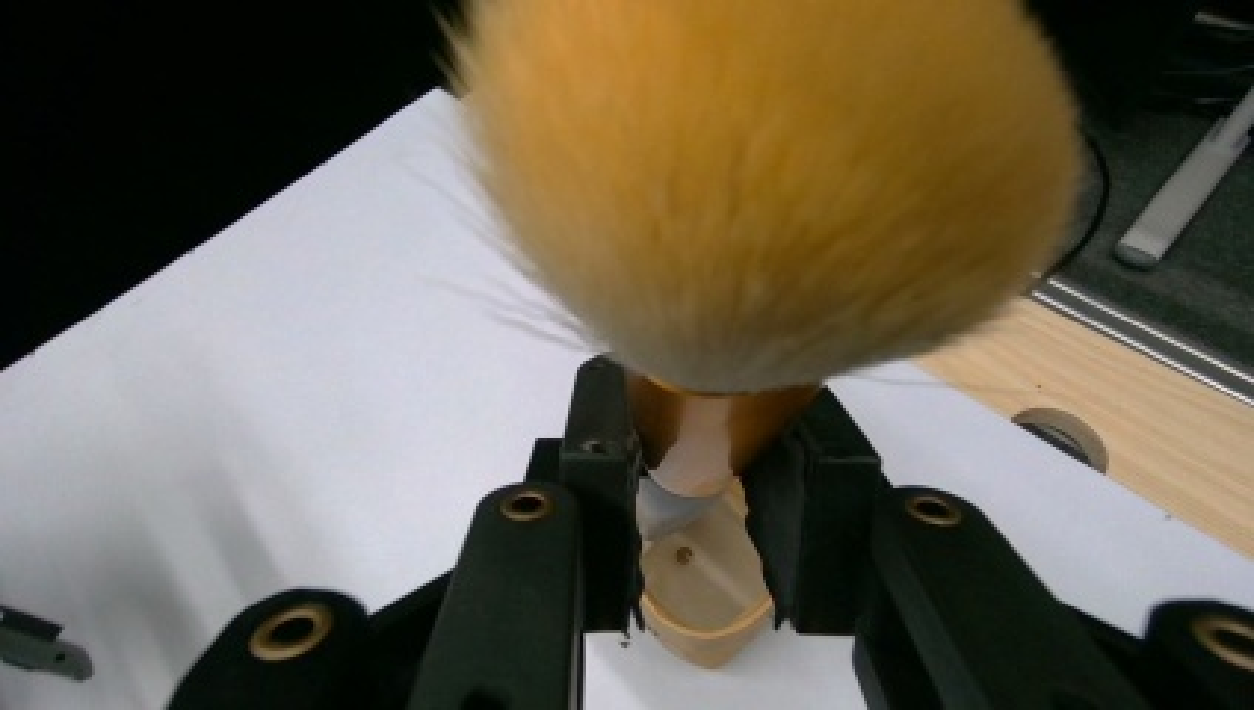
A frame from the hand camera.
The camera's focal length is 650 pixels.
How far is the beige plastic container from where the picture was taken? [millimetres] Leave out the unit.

299

